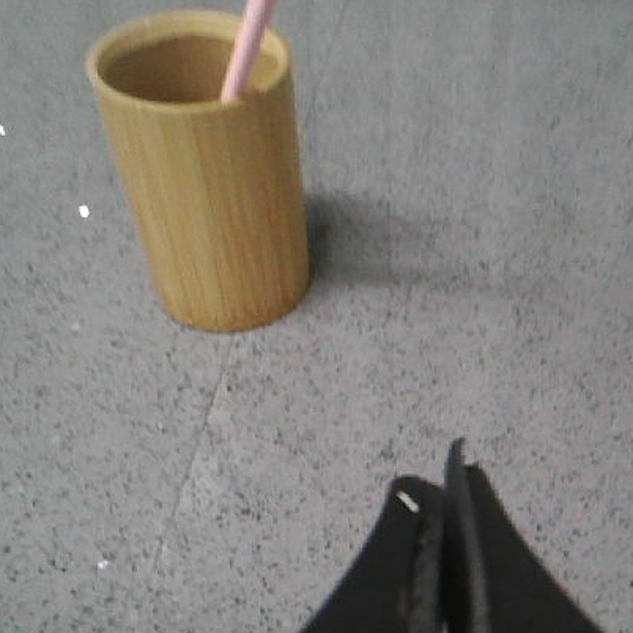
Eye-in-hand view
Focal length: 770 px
(1) Suppose the left side of the image were blacked out. Would the bamboo cylinder located at <208, 172> be hidden?
Solution: yes
(2) Within the frame, could more equal-width items be lined up side by side to the right of the bamboo cylinder located at <208, 172> than to its left?
Solution: yes
